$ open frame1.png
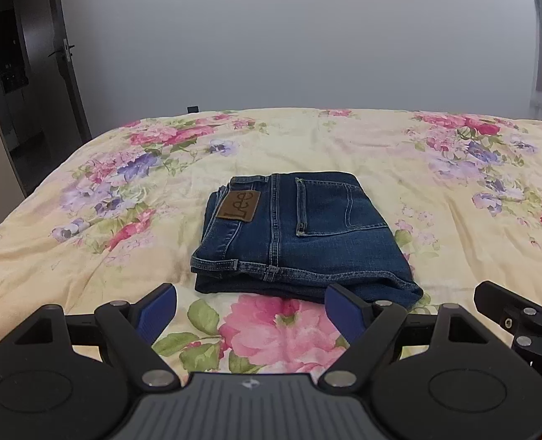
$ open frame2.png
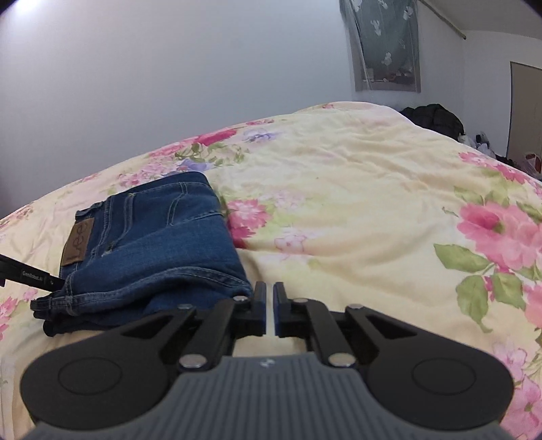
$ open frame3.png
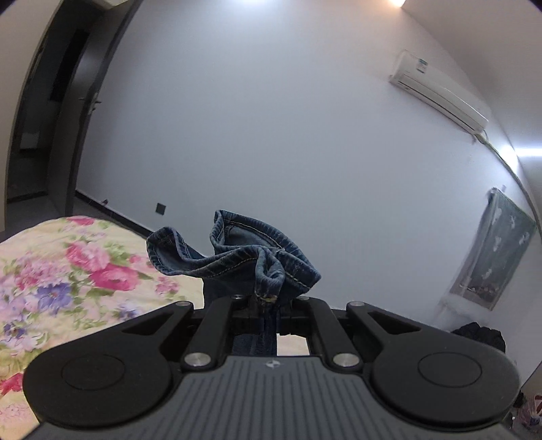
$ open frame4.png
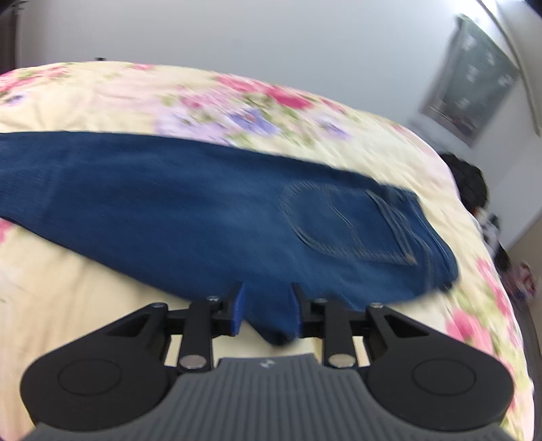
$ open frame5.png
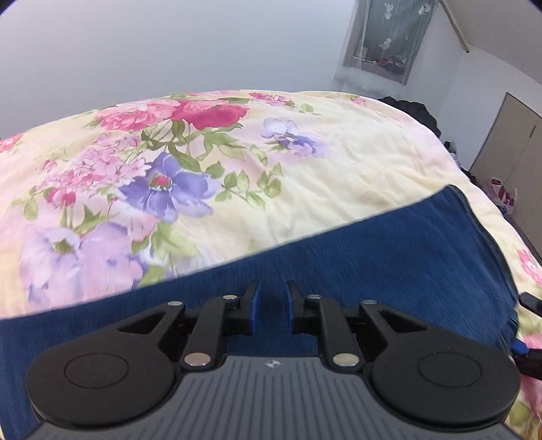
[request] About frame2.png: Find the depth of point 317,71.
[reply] 169.5 centimeters
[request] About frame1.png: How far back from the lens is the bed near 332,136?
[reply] 73.8 centimeters
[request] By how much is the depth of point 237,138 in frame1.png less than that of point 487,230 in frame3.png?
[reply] 88.5 centimeters
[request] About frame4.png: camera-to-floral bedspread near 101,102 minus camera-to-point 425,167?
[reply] -15.1 centimeters
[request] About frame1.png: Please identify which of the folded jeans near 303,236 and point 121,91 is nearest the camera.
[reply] The folded jeans near 303,236
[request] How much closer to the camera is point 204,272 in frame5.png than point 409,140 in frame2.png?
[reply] 28.1 centimeters
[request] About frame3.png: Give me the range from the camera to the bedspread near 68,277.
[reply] 47.7 centimeters
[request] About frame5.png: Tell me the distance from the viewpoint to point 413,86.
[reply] 191.0 centimeters
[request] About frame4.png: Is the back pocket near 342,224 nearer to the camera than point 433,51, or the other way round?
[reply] The back pocket near 342,224
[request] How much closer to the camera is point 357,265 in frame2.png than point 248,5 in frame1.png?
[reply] 144.8 centimeters
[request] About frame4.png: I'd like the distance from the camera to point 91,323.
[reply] 17.0 centimeters
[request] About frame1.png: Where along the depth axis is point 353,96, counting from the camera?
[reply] 190.4 centimeters
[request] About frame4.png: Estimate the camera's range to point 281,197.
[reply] 33.1 centimeters
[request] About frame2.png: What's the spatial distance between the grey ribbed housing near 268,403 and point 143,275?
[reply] 17.9 centimeters
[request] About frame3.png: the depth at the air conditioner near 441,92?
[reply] 137.4 centimeters
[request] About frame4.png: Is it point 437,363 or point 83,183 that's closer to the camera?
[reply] Point 437,363
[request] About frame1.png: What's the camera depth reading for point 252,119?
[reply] 89.1 centimeters
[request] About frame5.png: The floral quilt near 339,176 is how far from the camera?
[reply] 31.8 centimeters
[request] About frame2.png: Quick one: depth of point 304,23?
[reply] 146.9 centimeters
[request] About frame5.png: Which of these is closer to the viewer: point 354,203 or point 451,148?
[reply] Point 354,203
